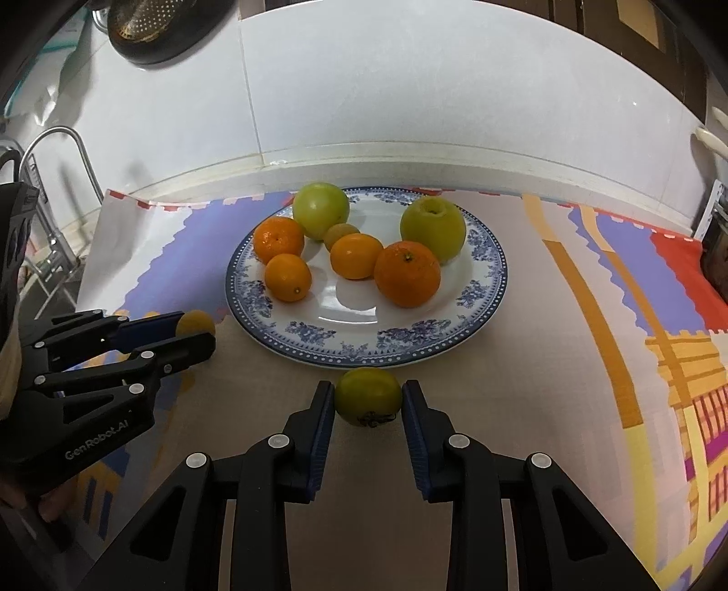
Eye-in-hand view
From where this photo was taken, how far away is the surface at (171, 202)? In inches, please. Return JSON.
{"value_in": 12.3}
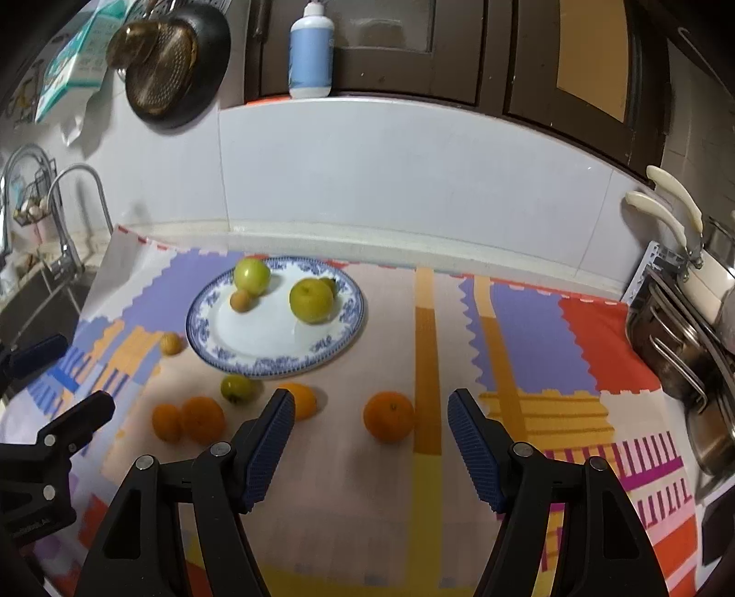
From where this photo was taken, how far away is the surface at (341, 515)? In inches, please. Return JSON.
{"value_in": 6.6}
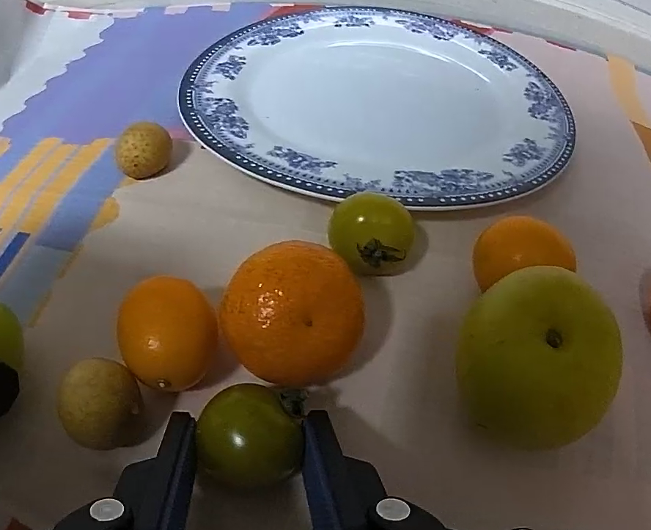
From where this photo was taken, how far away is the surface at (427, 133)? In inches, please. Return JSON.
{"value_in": 8.5}
